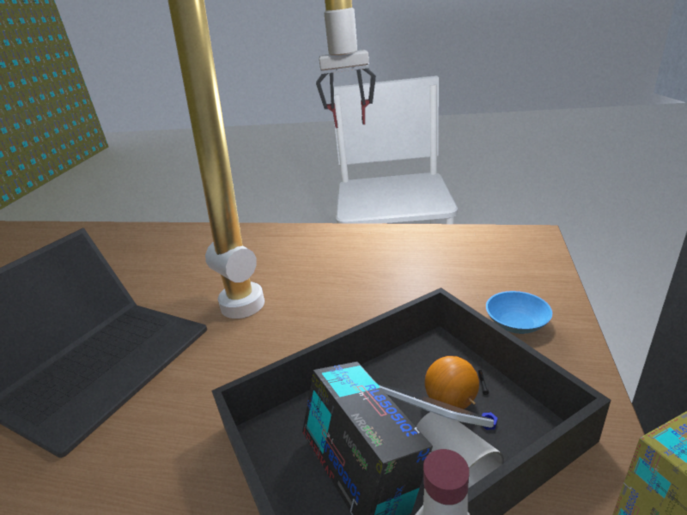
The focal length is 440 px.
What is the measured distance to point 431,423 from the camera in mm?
521

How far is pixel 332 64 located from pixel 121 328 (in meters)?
0.665

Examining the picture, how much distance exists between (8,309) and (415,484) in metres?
0.715

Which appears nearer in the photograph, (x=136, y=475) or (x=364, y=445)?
(x=364, y=445)

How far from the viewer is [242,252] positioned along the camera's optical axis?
0.806m

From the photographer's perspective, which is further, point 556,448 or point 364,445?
point 556,448

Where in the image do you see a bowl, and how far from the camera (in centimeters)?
(519, 312), 78.0 centimeters

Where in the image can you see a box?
(364,441)

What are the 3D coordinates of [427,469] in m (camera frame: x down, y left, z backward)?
(0.143, -0.056, -0.296)

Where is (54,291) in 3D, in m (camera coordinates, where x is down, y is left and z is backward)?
(0.062, 0.528, -0.801)

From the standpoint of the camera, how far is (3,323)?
2.403 ft

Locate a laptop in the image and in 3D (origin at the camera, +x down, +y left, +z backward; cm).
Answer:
(75, 343), at (16.0, 49.6, -81.4)

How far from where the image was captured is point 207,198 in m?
0.762

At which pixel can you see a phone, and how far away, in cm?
(436, 408), 47.1 cm

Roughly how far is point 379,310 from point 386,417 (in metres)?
0.353

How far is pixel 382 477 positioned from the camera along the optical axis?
43.6cm

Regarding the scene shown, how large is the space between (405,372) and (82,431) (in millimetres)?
483

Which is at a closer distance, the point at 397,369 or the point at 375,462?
the point at 375,462

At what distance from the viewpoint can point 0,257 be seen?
1.221 metres

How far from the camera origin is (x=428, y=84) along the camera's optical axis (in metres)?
1.704

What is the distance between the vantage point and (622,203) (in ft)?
8.096
